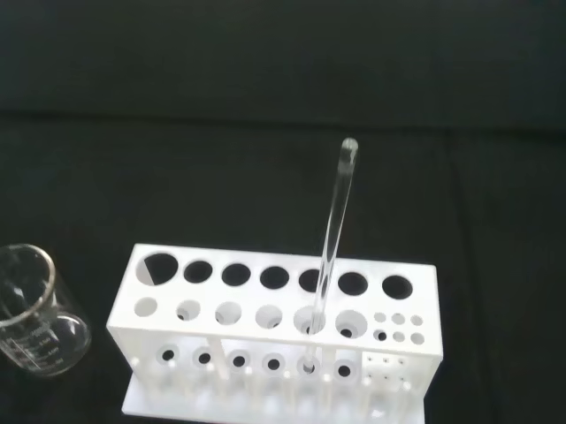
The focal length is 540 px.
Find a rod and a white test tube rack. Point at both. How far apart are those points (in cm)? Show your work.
Rod: pixel (348, 150), depth ≈ 25.0 cm
White test tube rack: pixel (213, 349), depth ≈ 38.5 cm
Offset across the image ≈ 15.0 cm
Depth offset = 38.5 − 25.0 = 13.5 cm
Total distance = √(offset across the image² + depth offset²) = √(15.0² + 13.5²) = 20.2 cm
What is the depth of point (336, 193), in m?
0.277
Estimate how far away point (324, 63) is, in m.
0.694
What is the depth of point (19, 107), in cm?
64.9
